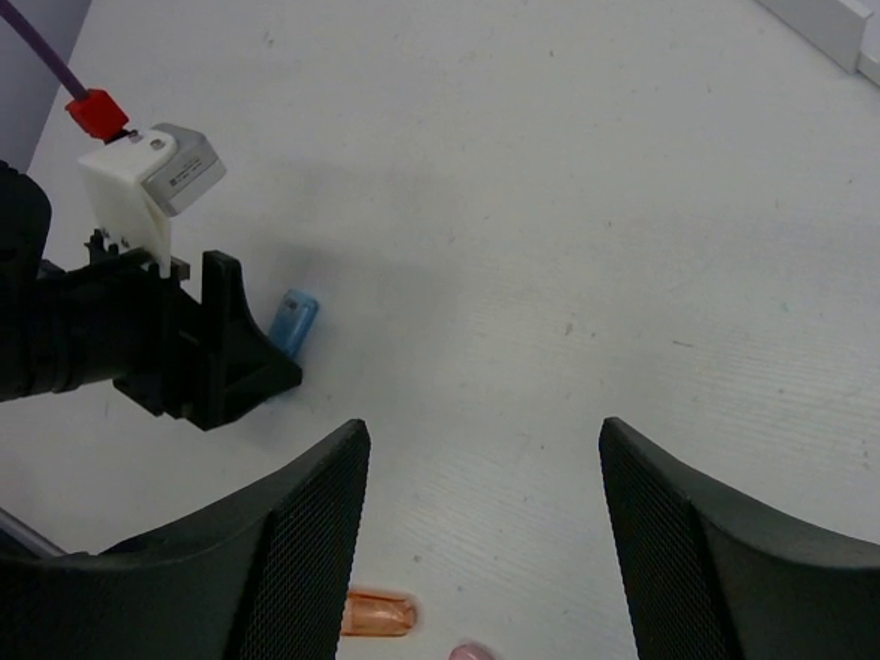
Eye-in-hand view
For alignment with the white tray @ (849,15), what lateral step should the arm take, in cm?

16.9 centimeters to the right

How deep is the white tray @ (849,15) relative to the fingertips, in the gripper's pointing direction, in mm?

approx. 211 millimeters

